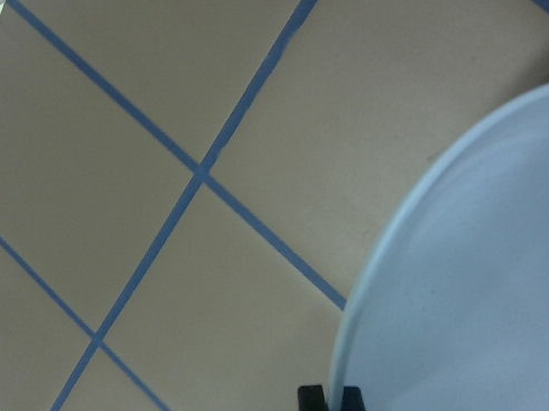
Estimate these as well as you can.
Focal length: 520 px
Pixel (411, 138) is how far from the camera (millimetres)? Approximately 335 mm.
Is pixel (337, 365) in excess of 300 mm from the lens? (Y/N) N
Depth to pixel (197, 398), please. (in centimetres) It's about 48.7 cm away.
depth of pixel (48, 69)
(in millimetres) Maybe 458 mm.
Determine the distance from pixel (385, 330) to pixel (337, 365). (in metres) roughly 0.029 m
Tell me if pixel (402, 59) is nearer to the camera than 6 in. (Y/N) N
